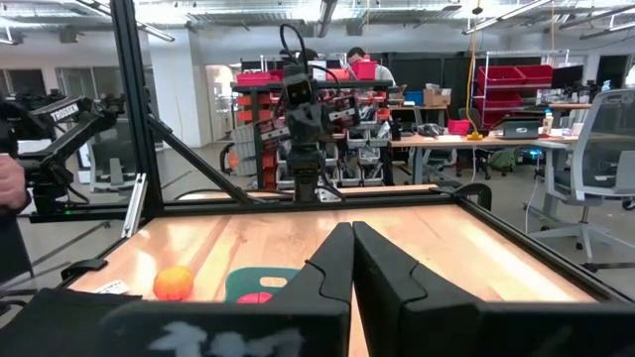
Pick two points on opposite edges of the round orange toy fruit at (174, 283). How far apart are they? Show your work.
Real size ≈ 4.9 cm
Opposite edges: (154, 283), (192, 283)
Apparent size = 192 − 154 = 38 px
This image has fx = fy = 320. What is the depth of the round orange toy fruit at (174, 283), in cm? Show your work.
Distance from the camera = focal length × real size / apparent size = 320 × 4.9 / 38 = 41.3 cm
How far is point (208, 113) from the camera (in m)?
5.11
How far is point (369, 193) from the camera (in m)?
0.80
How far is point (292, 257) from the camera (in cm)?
53.7
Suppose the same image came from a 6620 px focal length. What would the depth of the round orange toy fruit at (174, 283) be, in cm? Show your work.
Distance from the camera = focal length × real size / apparent size = 6620 × 4.9 / 38 = 853.6 cm
